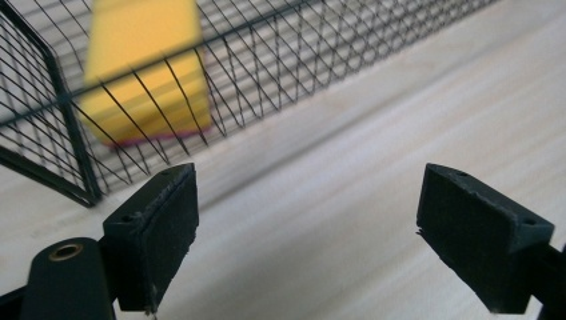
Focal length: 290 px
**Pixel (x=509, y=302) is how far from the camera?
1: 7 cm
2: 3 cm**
1

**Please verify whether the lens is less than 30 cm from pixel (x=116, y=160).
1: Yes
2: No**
1

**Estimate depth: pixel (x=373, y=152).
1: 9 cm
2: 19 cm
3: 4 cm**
2

